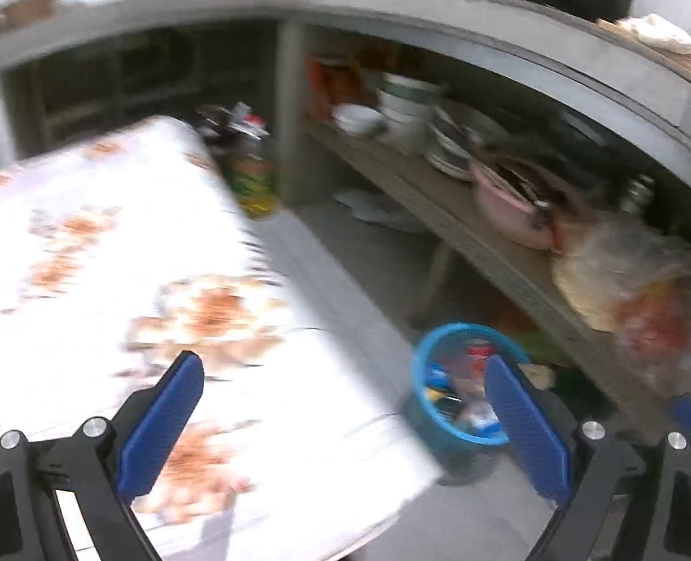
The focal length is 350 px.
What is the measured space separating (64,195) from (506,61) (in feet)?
2.19

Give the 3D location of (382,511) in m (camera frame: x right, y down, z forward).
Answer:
(0.023, 0.144, 0.181)

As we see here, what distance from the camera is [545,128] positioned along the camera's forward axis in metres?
0.68

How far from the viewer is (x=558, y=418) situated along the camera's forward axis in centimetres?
7.1

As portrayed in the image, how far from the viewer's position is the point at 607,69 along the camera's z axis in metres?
0.24

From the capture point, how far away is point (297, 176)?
113.0 centimetres

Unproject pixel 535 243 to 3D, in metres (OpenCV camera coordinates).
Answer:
(0.351, -0.063, 0.571)

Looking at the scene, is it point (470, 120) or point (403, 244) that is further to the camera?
point (403, 244)

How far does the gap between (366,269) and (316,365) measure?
77.9 cm

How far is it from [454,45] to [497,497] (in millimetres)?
849

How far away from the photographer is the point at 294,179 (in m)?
1.13

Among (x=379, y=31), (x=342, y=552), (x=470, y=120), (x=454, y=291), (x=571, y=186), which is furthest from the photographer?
(x=454, y=291)

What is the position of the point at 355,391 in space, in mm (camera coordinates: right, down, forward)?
(7, 83, 250)

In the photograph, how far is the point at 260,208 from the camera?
44.27 inches

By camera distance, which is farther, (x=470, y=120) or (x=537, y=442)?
(x=470, y=120)

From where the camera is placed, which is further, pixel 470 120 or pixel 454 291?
pixel 454 291

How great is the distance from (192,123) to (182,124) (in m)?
0.54

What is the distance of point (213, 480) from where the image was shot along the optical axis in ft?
0.60

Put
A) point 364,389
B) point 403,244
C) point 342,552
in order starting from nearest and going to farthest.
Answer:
point 342,552
point 364,389
point 403,244

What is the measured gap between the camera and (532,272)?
543mm

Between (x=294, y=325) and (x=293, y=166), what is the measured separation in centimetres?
92.2

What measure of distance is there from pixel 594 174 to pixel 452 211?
39.8 cm

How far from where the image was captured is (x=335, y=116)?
84.9 cm
